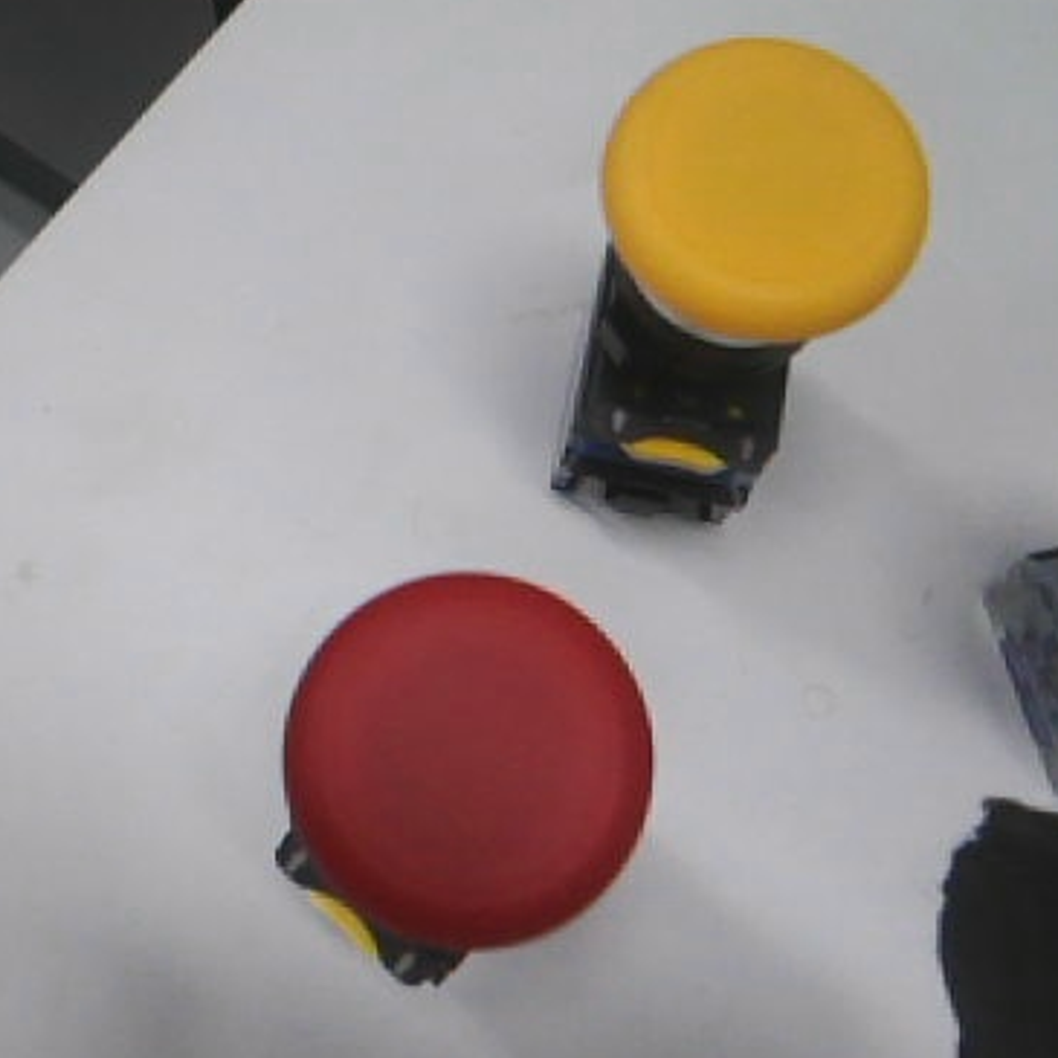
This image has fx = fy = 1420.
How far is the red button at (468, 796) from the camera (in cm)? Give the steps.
True size ≈ 3.8 cm
Edges: (468, 575), (468, 946)
Size in the image = 946 - 575 = 371 px
Depth = focal length · true size / size in the image = 1420 · 3.8 / 371 = 14.5 cm
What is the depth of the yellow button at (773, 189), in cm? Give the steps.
True size ≈ 3.7 cm
Edges: (604, 189), (926, 189)
Size in the image = 926 - 604 = 322 px
Depth = focal length · true size / size in the image = 1420 · 3.7 / 322 = 16.3 cm
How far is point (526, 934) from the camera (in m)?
0.142
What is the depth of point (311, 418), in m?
0.234
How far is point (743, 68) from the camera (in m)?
0.169
